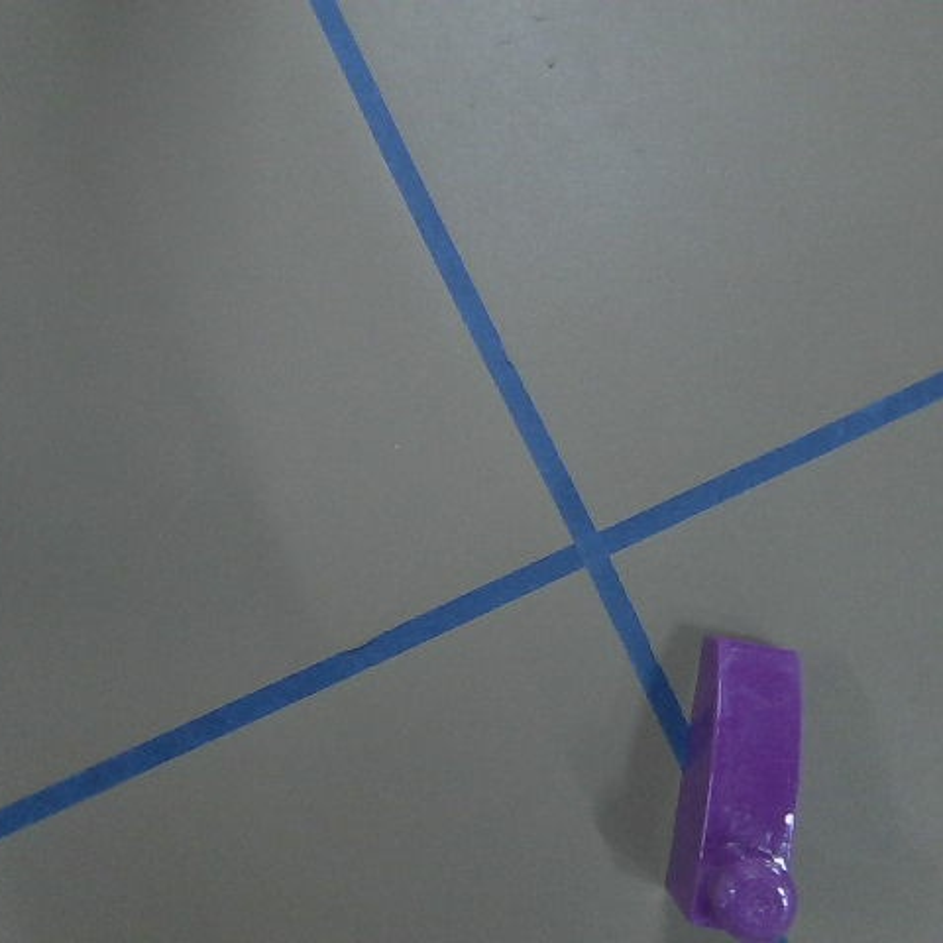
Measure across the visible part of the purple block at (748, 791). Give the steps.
Physical size ≈ 4.1 cm
Edges: (682, 783), (795, 798)
Apparent size = √((795 − 682)² + (798 − 783)²) = 114 px
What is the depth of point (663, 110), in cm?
37.7
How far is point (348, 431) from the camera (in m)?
0.36
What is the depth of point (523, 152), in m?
0.37
